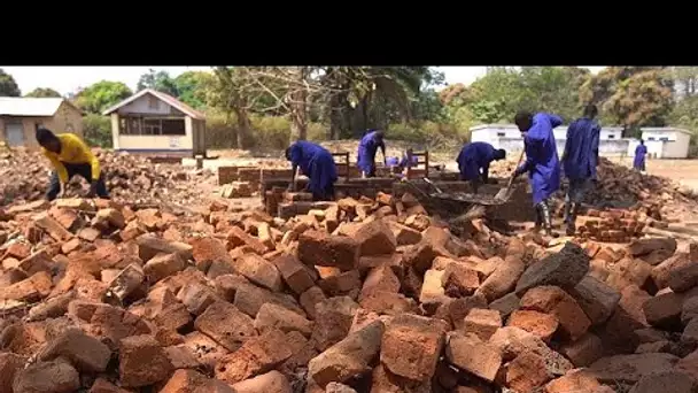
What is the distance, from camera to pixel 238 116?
29969 millimetres

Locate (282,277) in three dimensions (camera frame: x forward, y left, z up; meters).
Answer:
(3.14, 0.37, -0.46)

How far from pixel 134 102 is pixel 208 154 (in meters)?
4.73

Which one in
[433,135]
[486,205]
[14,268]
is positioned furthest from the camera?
[433,135]

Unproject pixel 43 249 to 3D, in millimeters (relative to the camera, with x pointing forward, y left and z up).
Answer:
(4031, 2231, -389)

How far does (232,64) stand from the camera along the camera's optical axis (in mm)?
1832

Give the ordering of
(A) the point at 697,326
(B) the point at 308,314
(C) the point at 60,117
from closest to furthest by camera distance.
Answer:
(A) the point at 697,326 < (B) the point at 308,314 < (C) the point at 60,117

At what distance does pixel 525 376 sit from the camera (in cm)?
219

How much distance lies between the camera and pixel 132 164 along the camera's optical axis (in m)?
13.9

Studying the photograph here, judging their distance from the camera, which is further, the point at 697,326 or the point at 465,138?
the point at 465,138

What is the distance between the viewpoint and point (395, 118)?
36312 mm

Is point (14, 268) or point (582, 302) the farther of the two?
point (14, 268)

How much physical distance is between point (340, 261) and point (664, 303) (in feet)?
5.64

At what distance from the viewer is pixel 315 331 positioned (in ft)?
8.74

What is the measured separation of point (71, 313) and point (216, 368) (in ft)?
2.97

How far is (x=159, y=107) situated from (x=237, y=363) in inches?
1012

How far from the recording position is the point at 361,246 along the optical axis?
3.46m

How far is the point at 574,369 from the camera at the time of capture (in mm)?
2301

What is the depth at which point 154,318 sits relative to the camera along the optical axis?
2.77 m

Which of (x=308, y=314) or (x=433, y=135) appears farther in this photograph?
(x=433, y=135)

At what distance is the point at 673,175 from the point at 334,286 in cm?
2242

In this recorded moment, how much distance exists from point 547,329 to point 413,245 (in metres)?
1.48

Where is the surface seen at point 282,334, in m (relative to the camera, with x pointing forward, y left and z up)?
(2.41, 0.29, -0.60)
